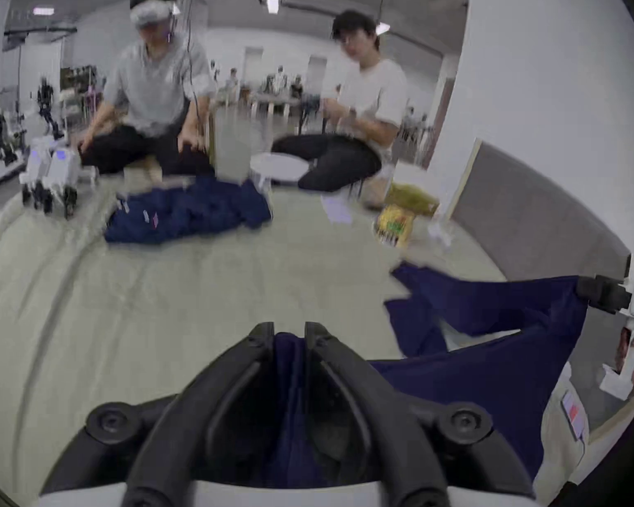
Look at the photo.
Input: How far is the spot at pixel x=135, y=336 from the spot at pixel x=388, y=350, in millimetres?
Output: 455 millimetres
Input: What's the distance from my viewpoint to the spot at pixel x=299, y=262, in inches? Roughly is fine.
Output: 22 inches
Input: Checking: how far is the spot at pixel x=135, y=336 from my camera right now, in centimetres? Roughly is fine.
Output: 30 centimetres
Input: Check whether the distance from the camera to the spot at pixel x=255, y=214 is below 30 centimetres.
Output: No
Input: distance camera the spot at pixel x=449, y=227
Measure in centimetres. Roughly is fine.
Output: 99 centimetres
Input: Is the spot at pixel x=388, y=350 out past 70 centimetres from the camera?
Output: No
